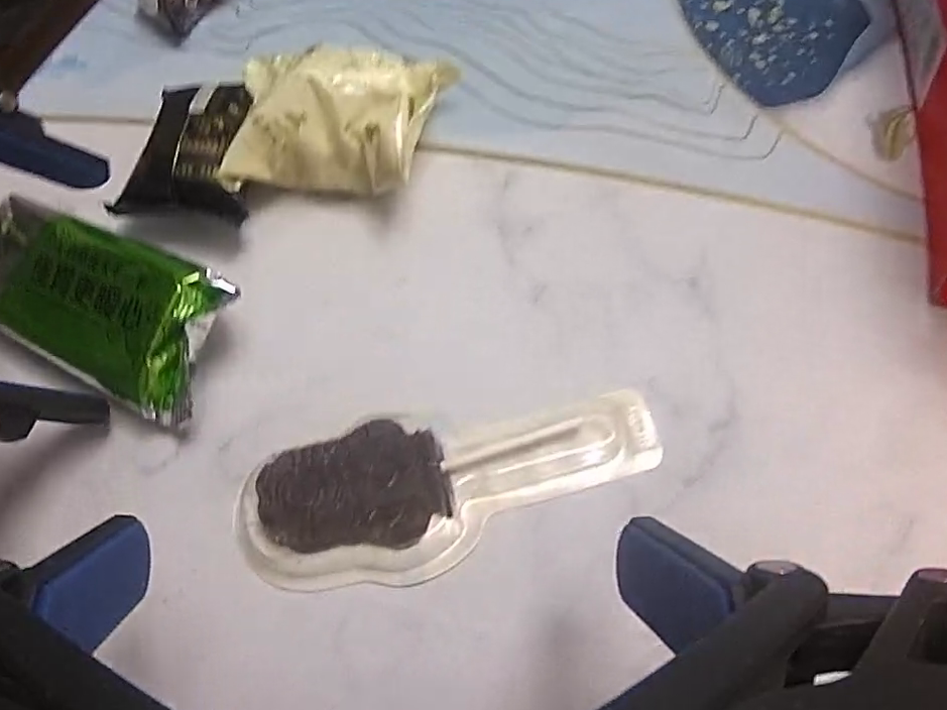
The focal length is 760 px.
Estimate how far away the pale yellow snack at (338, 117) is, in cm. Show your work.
True size ≈ 4.9 cm
Opposite edges: (331, 191), (346, 48)
Apparent size = √((346 − 331)² + (191 − 48)²) = 144 px
Distance from the camera = focal length × true size / apparent size = 760 × 4.9 / 144 = 25.9 cm
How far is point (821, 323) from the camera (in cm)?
21.0
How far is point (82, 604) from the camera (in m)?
0.100
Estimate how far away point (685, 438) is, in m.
0.199
